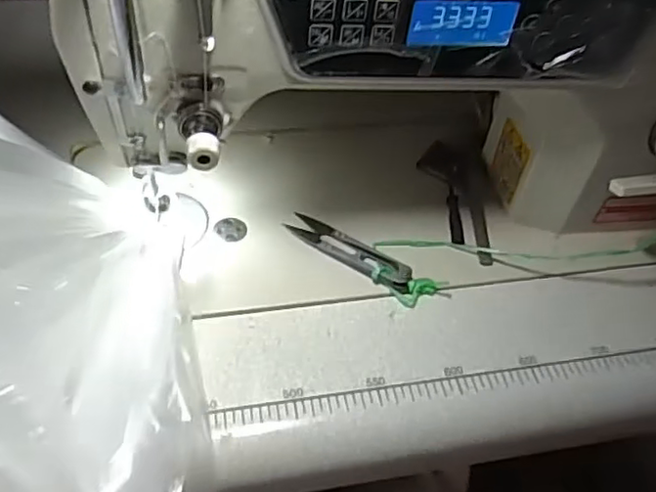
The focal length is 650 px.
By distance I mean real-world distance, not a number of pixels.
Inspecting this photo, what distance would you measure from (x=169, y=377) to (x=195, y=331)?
52 millimetres

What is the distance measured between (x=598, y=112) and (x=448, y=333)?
168mm

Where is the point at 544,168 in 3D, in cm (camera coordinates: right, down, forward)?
(14.9, -5.3, 44.3)

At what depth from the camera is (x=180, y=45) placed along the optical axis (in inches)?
12.54

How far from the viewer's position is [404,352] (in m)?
0.403

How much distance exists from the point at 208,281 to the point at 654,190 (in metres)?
0.293

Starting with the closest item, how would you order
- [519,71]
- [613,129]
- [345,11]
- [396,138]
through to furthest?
[345,11]
[519,71]
[613,129]
[396,138]

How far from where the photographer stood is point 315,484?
36.7 centimetres

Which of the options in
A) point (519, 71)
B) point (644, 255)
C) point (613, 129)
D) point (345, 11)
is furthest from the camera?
point (644, 255)

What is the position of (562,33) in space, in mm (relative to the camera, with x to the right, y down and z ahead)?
(124, -112, 339)

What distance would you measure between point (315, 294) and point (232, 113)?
5.24 inches

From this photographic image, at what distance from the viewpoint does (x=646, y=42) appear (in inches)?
13.95

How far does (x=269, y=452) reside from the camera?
1.185 ft

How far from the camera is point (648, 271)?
17.87 inches

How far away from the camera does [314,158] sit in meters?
0.513

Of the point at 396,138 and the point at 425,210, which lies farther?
the point at 396,138

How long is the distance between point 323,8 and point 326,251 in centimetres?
18.3

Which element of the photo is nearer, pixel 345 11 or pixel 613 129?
pixel 345 11

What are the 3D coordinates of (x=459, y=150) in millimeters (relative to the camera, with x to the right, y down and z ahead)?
(105, -77, 515)

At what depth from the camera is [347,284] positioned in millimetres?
435

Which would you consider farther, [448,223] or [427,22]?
[448,223]

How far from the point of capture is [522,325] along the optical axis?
0.426 meters

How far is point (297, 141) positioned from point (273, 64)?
0.192 metres
